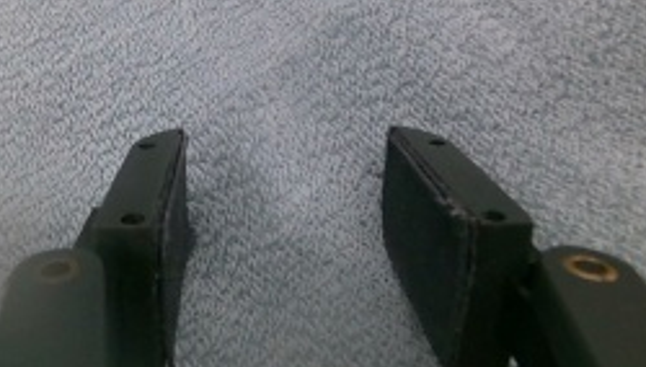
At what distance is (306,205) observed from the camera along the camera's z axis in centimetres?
12.4

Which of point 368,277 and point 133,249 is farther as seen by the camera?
point 368,277

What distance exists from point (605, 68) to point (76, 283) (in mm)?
132

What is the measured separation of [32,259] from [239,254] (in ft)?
0.169

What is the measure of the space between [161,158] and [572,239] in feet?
0.254

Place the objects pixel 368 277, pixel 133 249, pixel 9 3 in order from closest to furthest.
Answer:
pixel 133 249, pixel 368 277, pixel 9 3

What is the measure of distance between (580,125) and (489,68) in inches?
1.02

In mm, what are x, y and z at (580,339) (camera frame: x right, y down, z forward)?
(27, 16, 65)

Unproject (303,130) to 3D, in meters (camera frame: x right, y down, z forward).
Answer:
(-0.005, -0.013, 0.140)

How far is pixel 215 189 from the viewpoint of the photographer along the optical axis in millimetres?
127

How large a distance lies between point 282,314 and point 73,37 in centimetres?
11.0

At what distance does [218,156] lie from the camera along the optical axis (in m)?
0.135

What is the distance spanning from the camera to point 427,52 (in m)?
0.154

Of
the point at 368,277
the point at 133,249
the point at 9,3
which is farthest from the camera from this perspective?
the point at 9,3

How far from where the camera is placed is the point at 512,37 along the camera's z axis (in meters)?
0.156

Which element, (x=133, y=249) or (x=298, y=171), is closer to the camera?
(x=133, y=249)

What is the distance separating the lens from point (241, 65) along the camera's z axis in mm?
158

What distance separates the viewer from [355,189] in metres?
0.126

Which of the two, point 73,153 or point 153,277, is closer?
point 153,277

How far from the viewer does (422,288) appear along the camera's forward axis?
3.68 inches

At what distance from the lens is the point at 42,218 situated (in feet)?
0.405

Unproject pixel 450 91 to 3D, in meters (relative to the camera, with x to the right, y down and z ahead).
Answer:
(0.031, -0.023, 0.144)

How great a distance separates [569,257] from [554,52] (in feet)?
0.292
